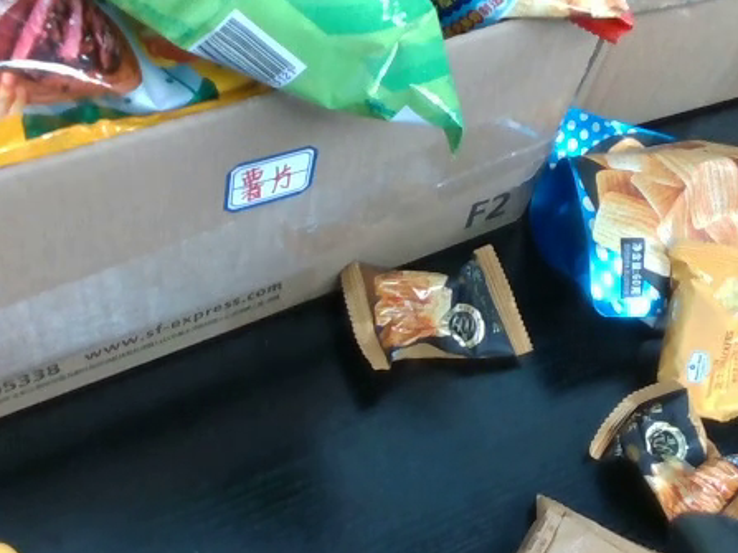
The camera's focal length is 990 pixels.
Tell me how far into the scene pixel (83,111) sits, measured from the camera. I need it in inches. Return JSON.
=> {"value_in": 13.7}
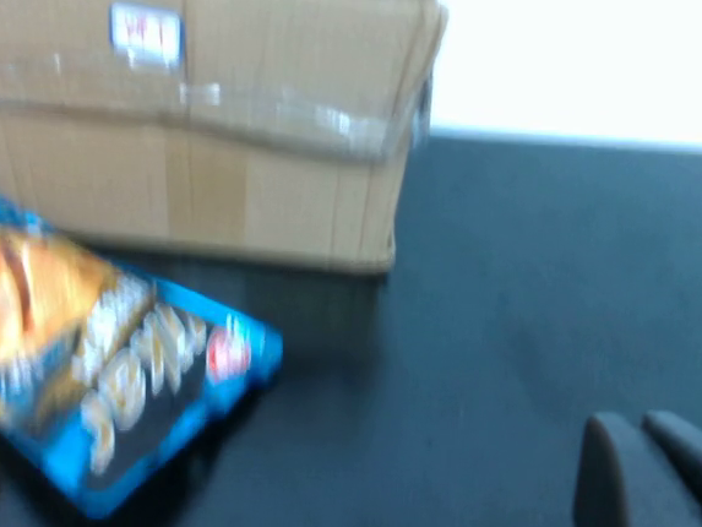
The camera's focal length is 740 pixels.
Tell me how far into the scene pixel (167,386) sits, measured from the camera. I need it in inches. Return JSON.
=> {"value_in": 15.0}
